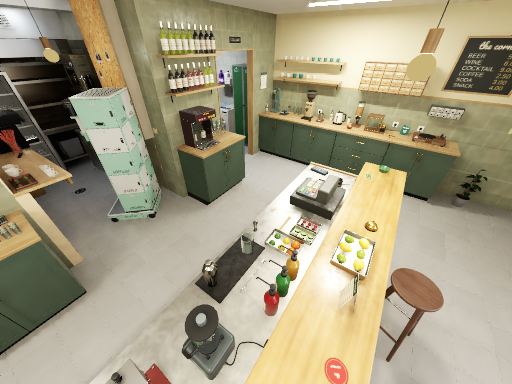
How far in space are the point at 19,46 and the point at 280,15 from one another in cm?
434.1

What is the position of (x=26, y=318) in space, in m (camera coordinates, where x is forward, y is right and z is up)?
(1.738, -1.966, -1.084)

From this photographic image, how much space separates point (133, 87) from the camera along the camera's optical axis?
103.70 inches

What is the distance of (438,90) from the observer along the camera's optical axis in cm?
312.1

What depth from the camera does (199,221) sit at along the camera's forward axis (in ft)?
10.052

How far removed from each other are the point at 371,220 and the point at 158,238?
8.470ft

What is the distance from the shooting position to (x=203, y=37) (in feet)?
8.641

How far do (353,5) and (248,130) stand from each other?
2634 mm

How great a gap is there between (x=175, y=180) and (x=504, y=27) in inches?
192.35

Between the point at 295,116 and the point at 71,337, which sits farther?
the point at 295,116

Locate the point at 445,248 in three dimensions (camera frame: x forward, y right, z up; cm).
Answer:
(269.9, 252.1, -75.2)

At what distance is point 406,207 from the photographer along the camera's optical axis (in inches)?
132.73

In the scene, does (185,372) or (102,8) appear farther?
(102,8)

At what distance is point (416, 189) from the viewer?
3.439 metres

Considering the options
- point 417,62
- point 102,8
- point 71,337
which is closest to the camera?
point 417,62

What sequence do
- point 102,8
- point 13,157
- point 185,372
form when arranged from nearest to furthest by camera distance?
point 185,372
point 102,8
point 13,157

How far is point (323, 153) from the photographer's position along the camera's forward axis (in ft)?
13.380

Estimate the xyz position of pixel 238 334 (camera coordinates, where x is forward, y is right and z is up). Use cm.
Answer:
(108.5, -9.4, -76.2)

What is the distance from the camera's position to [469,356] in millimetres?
1762

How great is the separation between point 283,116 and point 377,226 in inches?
136.21

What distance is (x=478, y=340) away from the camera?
6.097 feet

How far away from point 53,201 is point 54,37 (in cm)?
276.3

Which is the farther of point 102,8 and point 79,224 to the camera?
point 79,224
